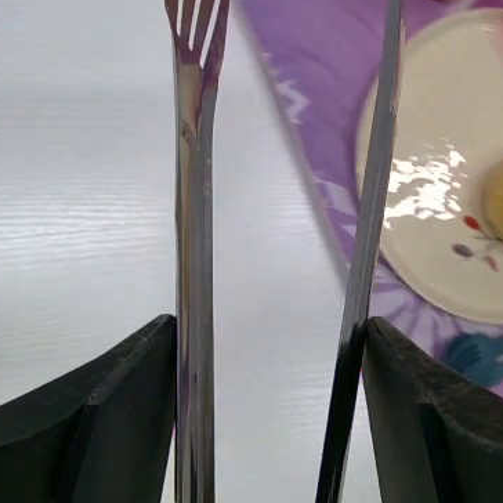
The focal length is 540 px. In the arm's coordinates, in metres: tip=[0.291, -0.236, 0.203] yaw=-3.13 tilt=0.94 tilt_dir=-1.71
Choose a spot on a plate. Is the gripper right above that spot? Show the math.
Plate: pixel (456, 111)
Going straight down, the gripper lands at: (220, 306)
Offset right in the image ≈ 0.152 m
Offset up in the image ≈ 0.127 m
Image right, in the arm's axes = (cos(yaw), sin(yaw)) = (cos(-3.13), sin(-3.13)) = (-1.000, -0.012)
Image up, in the arm's axes = (-sin(yaw), cos(yaw)) = (0.012, -1.000)
Move = offset right * image right + offset up * image up = 0.152 * (-1.000, -0.012) + 0.127 * (0.012, -1.000) = (-0.150, -0.129) m
New position = tip + move = (0.291, -0.236) + (-0.150, -0.129) = (0.141, -0.365) m
Distance to move = sqrt((-0.150)^2 + (-0.129)^2) = 0.198 m
Lined up (within 0.02 m)? 0.198 >= 0.02, so no
